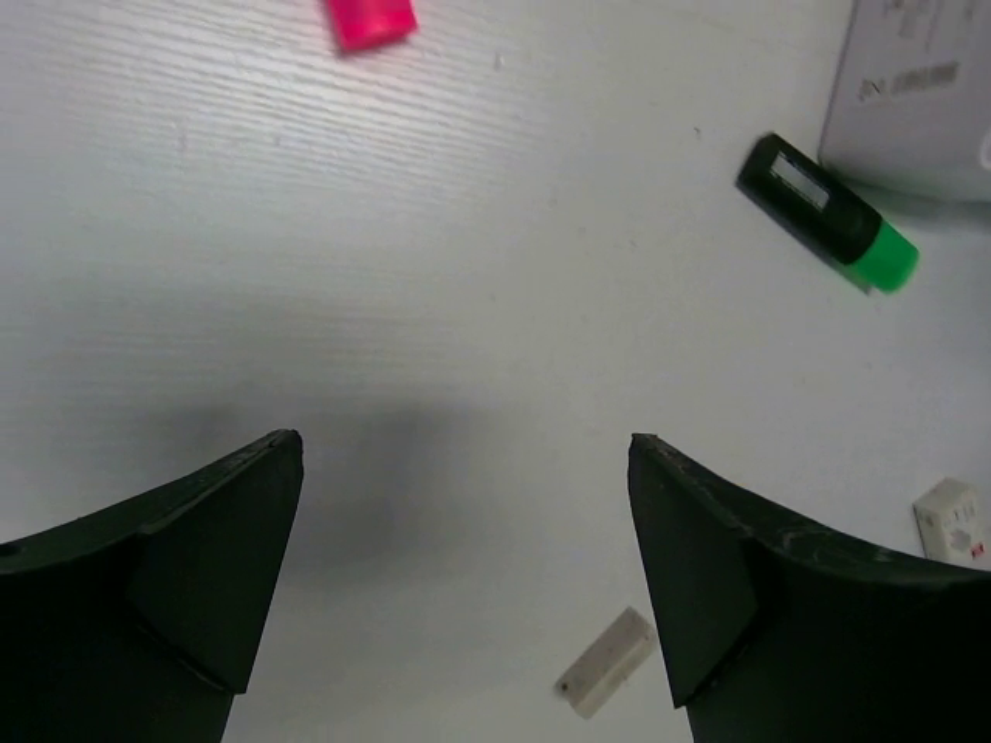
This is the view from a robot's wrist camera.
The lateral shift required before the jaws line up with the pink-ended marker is 3.3 cm to the left.
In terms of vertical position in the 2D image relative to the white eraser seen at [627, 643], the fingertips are further up.
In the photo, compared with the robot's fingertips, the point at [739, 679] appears lower.
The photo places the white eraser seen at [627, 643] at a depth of 29.2 cm.
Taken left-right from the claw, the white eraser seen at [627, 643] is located 7.5 cm to the right.
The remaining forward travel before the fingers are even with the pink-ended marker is 12.4 cm.
